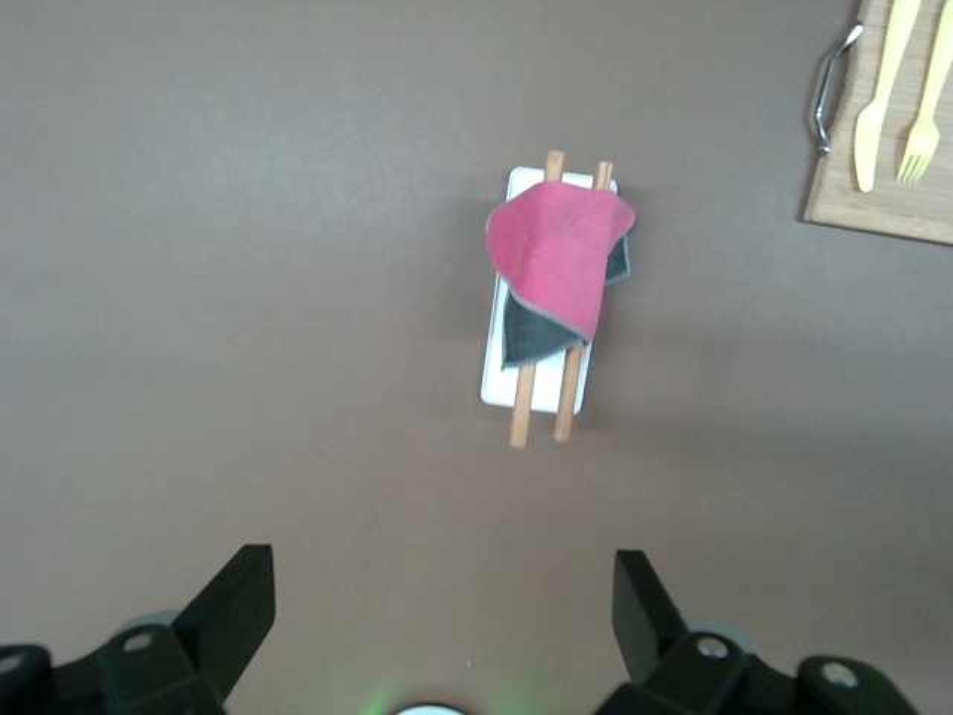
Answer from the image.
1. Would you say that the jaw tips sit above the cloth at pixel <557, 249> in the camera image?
No.
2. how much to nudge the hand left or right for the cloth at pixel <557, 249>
Right: 7.0 centimeters.
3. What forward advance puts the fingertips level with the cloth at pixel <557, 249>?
30.3 centimeters.
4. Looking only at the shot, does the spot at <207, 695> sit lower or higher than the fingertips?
Lower.
